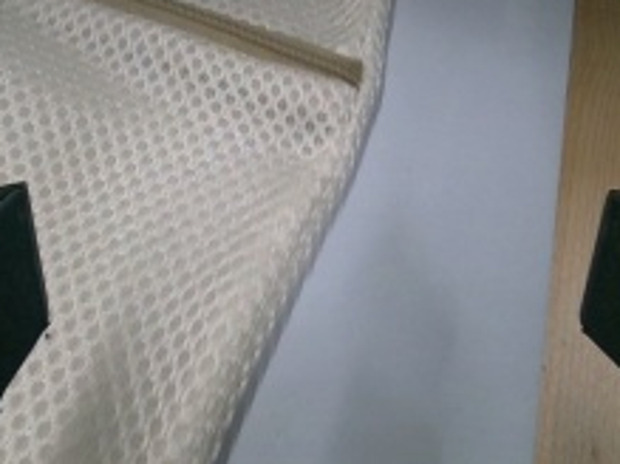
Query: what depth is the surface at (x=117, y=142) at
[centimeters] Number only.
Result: 14.0
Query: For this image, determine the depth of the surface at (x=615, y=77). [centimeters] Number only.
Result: 20.1
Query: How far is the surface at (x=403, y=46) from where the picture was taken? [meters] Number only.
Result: 0.173
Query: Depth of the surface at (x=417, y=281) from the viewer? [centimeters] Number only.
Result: 13.8
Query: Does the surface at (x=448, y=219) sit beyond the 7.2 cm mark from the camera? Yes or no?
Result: Yes
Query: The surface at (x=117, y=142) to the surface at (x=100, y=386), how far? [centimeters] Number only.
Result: 5.6
